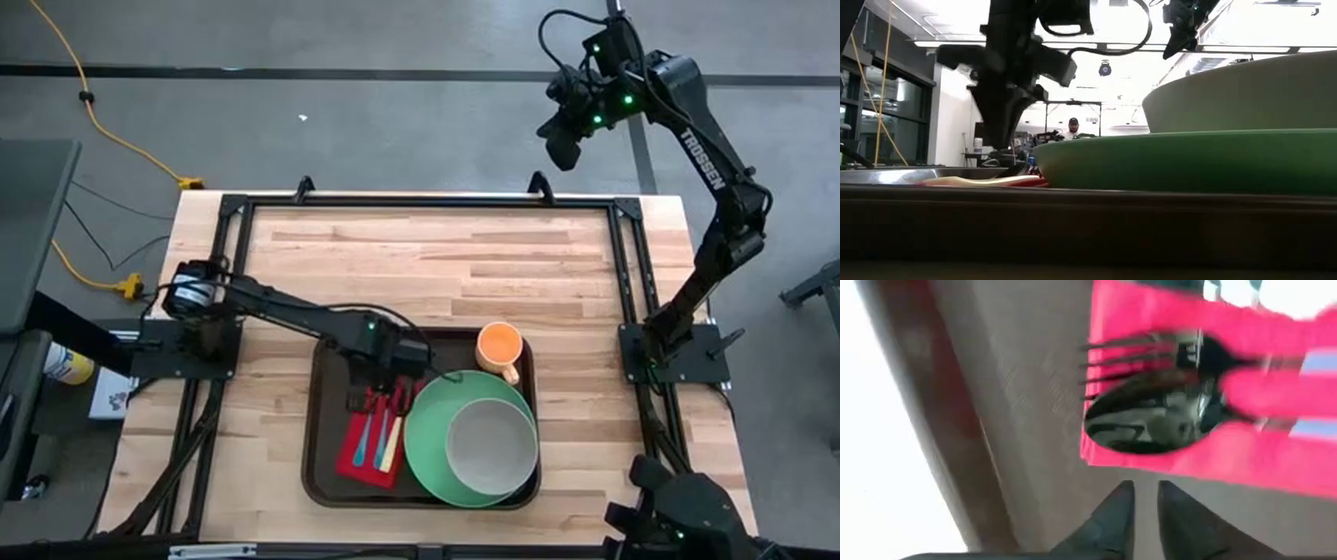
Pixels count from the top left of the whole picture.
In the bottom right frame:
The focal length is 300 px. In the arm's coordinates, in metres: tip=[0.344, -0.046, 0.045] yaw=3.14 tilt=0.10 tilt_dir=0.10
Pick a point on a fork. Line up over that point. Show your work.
Fork: pixel (1214, 355)
Going straight down, the gripper lands at: (1151, 465)
Offset right in the picture ≈ 0.024 m
Offset up in the picture ≈ 0.048 m
Picture right, in the arm's axes = (cos(yaw), sin(yaw)) = (cos(3.14), sin(3.14)) = (-1.000, 0.002)
Picture up, in the arm's axes = (-sin(yaw), cos(yaw)) = (-0.002, -1.000)
Move = offset right × picture right + offset up × picture up = 0.024 × (-1.000, 0.002) + 0.048 × (-0.002, -1.000) = (-0.024, -0.048) m
Goal = tip + move = (0.344, -0.046) + (-0.024, -0.048) = (0.320, -0.094) m
Length of the move = √((-0.024)² + (-0.048)²) = 0.054 m
Lined up before the move (within 0.02 m)? 0.054 ≥ 0.02, so no
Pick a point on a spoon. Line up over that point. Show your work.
Spoon: pixel (1143, 424)
Going straight down, the gripper lands at: (1151, 465)
Offset right in the picture ≈ -0.004 m
Offset up in the picture ≈ 0.022 m
Picture right, in the arm's axes = (cos(yaw), sin(yaw)) = (cos(3.14), sin(3.14)) = (-1.000, 0.002)
Picture up, in the arm's axes = (-sin(yaw), cos(yaw)) = (-0.002, -1.000)
Move = offset right × picture right + offset up × picture up = -0.004 × (-1.000, 0.002) + 0.022 × (-0.002, -1.000) = (0.004, -0.022) m
Goal = tip + move = (0.344, -0.046) + (0.004, -0.022) = (0.348, -0.068) m
Length of the move = √(0.004² + (-0.022)²) = 0.022 m
Lined up before the move (within 0.02 m)? 0.022 ≥ 0.02, so no
